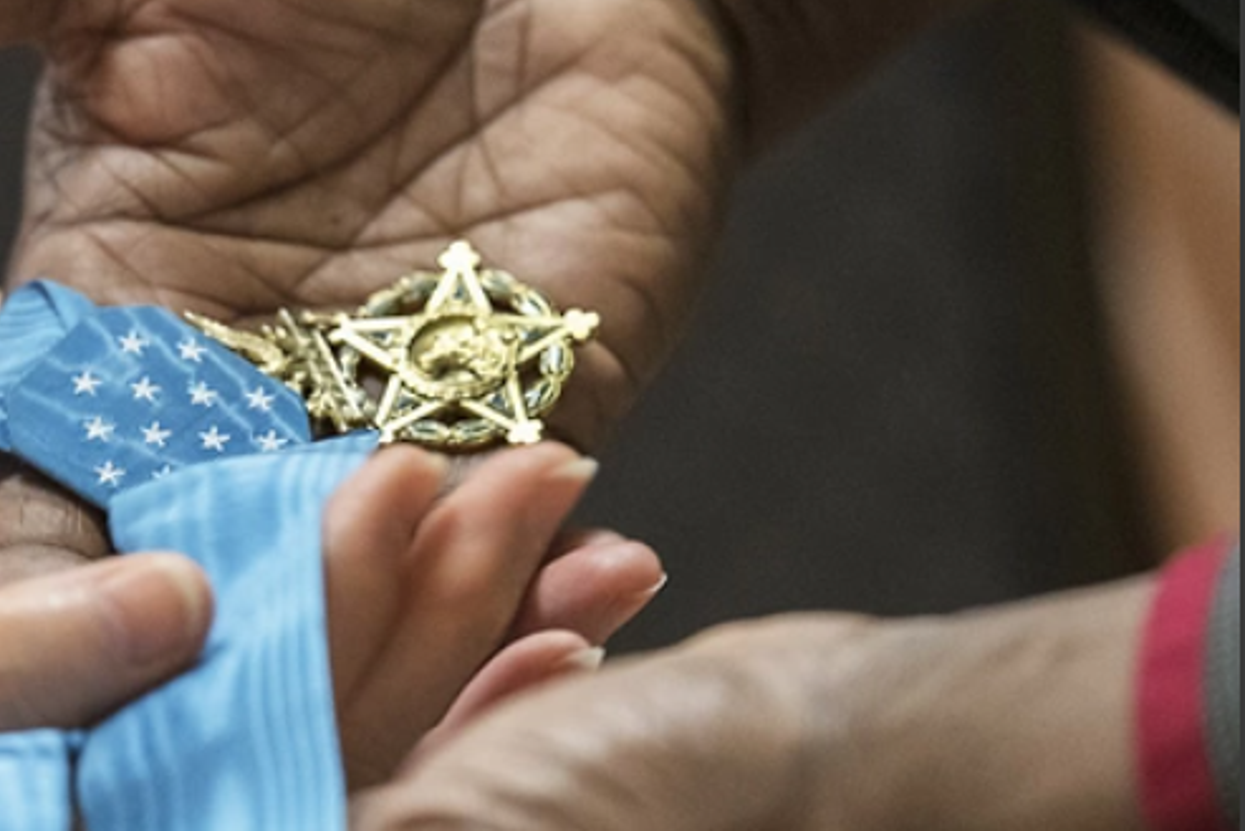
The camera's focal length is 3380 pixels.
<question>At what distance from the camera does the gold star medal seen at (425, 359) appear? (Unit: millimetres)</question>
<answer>537 mm.</answer>
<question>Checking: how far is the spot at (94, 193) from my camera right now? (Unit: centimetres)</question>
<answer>56.1 cm.</answer>
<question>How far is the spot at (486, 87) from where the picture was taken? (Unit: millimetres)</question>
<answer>589 mm.</answer>
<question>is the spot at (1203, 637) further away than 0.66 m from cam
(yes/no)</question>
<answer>No.</answer>
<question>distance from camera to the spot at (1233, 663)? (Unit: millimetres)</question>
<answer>394 mm.</answer>
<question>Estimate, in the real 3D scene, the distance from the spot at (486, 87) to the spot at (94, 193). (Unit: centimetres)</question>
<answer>7.5 cm.</answer>
